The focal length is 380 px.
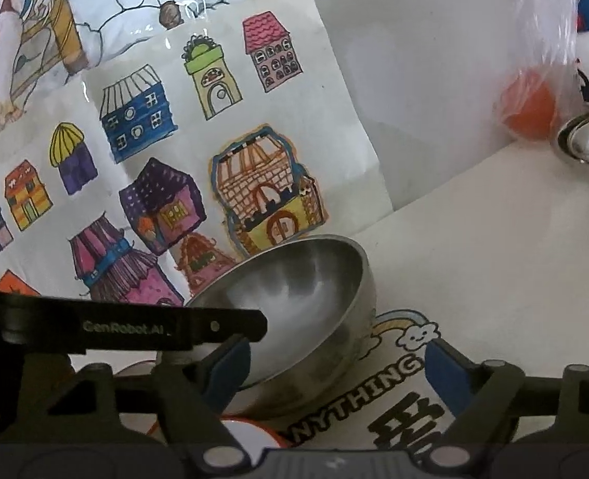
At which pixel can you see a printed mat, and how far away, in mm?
(385,390), 172 mm

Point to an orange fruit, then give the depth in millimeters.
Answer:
(531,109), 290 millimeters

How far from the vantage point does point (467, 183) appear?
1.048 ft

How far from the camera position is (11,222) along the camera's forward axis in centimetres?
26.3

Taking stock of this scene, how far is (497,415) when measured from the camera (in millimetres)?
62

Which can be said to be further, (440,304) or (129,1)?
(129,1)

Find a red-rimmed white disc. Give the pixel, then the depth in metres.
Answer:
[245, 431], 0.135 metres

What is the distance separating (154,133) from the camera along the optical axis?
0.280 metres

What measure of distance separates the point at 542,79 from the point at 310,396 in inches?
12.57

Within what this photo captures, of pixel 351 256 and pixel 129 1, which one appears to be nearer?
pixel 351 256

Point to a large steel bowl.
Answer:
(291, 301)

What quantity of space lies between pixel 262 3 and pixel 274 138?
0.374 feet

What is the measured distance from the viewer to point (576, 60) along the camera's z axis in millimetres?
263

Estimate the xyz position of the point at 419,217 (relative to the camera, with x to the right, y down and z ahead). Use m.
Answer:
(0.103, -0.019, 0.309)

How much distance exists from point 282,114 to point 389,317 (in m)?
0.181

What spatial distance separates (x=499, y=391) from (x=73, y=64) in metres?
0.332

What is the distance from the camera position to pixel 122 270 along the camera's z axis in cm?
30.1

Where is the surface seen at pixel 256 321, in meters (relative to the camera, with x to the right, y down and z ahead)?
(-0.019, 0.040, 0.186)

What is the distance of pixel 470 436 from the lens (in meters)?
0.057

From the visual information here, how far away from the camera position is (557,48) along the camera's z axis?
0.768ft

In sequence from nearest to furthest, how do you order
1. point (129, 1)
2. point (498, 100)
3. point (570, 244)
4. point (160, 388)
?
point (160, 388)
point (570, 244)
point (129, 1)
point (498, 100)
